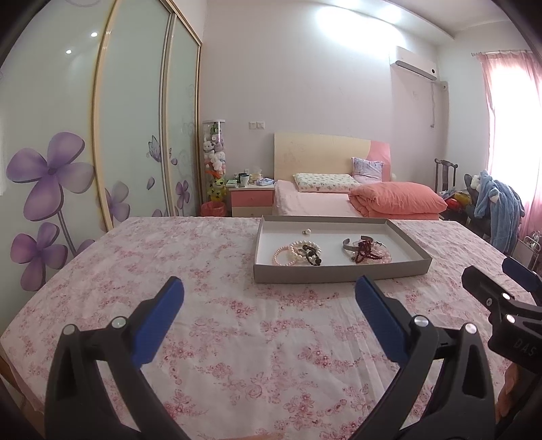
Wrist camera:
### how far away is the worktop at (203, 257) from the camera in this shot
Roughly is fine.
About 0.4 m

### From the camera's viewpoint, is pixel (421, 136) closer in than the shallow gray tray at (339, 272)? Write 1 for yes and 0 for no.
0

### How far apart are the worktop at (203, 257) and pixel (300, 147) in real space, point to point? Roughly is fine.
About 2.1 m

### From the camera's point of view, is pixel (209, 135) more than 3 m away? Write 1 for yes and 0 for no.
0

